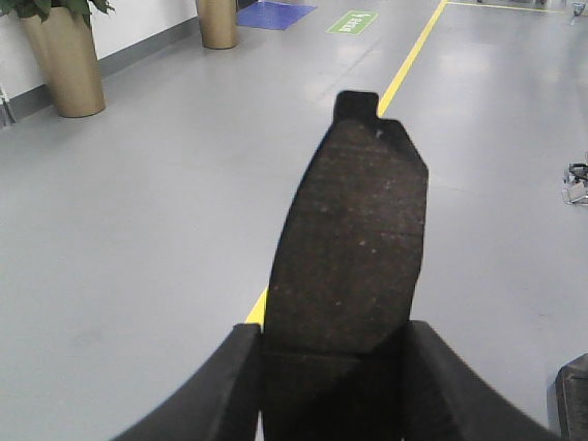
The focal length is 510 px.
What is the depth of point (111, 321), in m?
1.48
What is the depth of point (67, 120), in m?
2.61
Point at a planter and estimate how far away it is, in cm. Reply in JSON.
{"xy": [60, 40], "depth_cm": 242.2}
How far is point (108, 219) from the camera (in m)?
1.90
